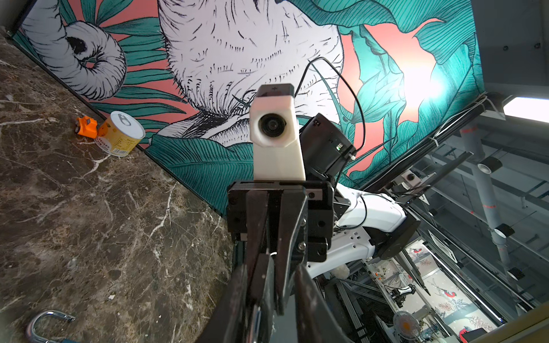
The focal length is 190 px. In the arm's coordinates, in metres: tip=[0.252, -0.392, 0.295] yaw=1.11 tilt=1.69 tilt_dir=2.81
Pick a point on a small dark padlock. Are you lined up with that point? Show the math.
Small dark padlock: at (264, 282)
Spot straight below the gripper: (253, 287)
Error right in the picture ≈ 0.006 m
Error up in the picture ≈ 0.005 m
Picture right, in the arm's axes = (cos(yaw), sin(yaw)) = (cos(1.11), sin(1.11)) = (0.445, 0.896)
Picture up, in the arm's axes = (-sin(yaw), cos(yaw)) = (-0.896, 0.445)
Move = error right * picture right + error up * picture up = 0.006 * (0.445, 0.896) + 0.005 * (-0.896, 0.445) = (-0.002, 0.008) m
Goal = tip + move = (0.252, -0.392) + (-0.002, 0.008) = (0.250, -0.384) m
Distance to move = sqrt((-0.002)^2 + 0.008^2) = 0.008 m
Lined up (within 0.02 m)? 0.008 < 0.02, so yes
